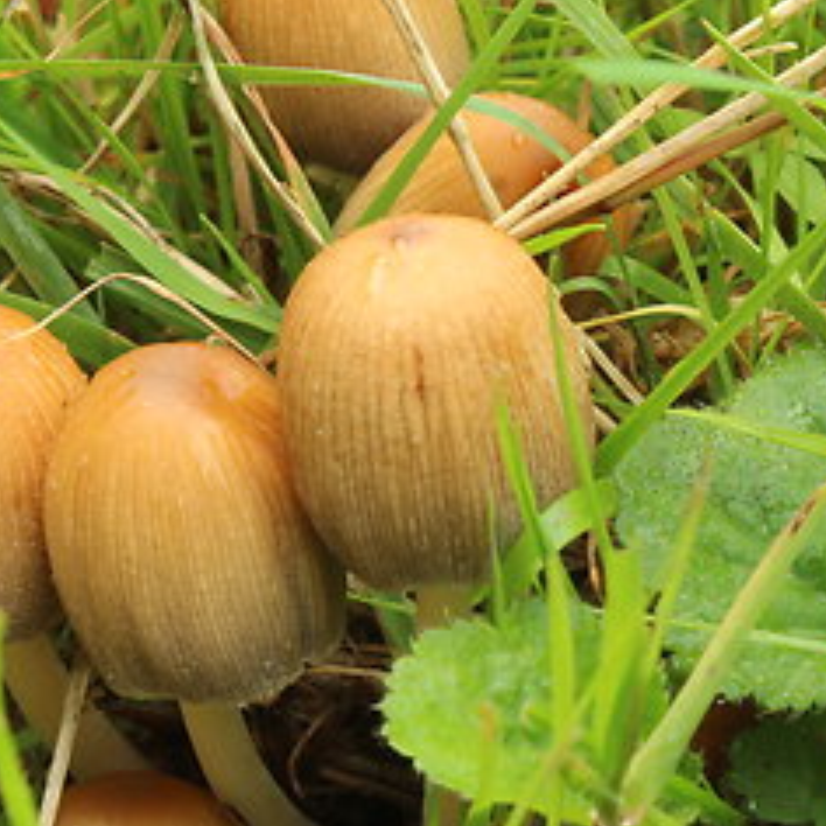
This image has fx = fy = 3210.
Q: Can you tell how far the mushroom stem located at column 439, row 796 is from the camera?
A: 0.264 m
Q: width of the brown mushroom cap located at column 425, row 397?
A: 0.023 m
